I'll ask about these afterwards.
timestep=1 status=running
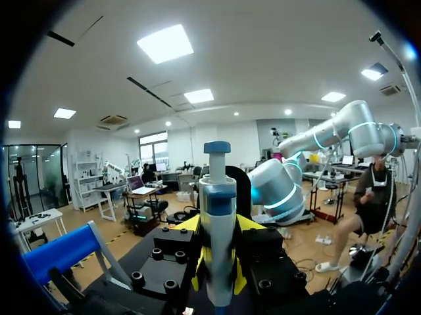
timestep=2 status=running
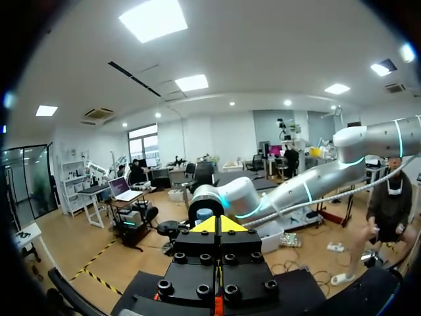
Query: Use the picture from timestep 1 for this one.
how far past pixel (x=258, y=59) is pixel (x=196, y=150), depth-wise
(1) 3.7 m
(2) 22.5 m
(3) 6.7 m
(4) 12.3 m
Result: 1
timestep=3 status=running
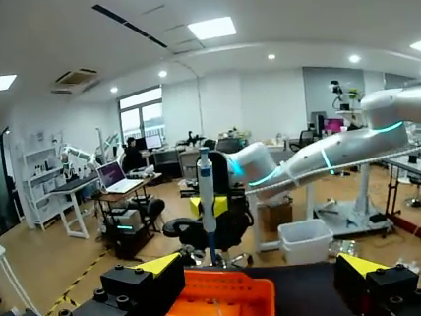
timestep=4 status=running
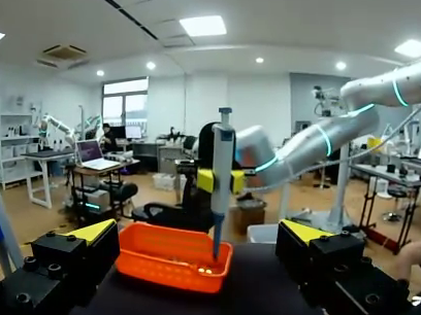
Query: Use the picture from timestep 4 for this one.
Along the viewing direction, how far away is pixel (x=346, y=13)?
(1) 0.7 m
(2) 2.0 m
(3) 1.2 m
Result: 2
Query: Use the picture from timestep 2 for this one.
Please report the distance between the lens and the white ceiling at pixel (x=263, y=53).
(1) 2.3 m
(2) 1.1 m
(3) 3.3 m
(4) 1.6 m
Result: 4
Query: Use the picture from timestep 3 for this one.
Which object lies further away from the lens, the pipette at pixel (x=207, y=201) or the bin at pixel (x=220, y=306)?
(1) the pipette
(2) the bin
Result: 2
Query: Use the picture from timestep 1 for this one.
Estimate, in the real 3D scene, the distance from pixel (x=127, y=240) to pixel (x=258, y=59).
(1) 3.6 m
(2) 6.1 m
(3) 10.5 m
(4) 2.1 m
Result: 1
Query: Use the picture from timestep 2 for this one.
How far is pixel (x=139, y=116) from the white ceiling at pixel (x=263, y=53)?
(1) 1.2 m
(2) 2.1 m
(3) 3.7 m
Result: 3
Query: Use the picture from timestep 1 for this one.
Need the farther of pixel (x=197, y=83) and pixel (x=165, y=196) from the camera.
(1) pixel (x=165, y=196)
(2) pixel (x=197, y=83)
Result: 1
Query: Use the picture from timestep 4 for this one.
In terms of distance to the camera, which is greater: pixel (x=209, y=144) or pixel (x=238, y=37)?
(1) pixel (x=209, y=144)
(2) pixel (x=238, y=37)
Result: 2
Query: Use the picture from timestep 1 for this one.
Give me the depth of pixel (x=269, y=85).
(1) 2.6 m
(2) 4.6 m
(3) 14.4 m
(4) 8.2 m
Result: 1
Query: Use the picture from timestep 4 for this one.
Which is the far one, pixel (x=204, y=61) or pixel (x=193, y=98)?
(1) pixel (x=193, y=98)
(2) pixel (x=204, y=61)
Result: 1
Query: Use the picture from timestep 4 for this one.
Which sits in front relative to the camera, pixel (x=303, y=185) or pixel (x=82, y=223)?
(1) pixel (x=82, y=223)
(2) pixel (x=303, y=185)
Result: 1
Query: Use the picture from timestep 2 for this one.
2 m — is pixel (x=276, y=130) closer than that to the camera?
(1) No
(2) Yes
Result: 1
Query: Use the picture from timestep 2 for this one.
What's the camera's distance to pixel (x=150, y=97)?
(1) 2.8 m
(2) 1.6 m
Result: 1
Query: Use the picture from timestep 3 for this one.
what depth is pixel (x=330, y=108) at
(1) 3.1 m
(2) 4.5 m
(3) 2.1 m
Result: 2
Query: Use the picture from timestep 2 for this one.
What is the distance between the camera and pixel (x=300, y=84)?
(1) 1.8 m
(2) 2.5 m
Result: 2
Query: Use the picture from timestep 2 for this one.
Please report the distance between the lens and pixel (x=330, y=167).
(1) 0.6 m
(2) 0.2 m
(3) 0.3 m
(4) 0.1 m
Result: 3
